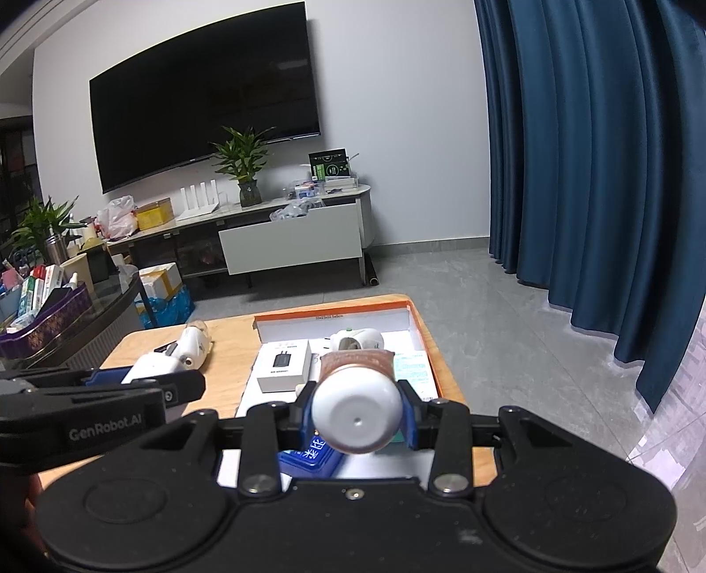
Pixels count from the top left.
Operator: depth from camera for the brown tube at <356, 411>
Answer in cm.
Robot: 10.1 centimeters
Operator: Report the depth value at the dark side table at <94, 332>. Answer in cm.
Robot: 53.0 centimeters
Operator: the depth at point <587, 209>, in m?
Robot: 0.938 meters
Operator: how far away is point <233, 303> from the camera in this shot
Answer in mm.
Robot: 1582 millimeters
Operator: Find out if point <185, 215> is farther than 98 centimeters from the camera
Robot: yes
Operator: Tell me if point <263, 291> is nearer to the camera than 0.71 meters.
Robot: no
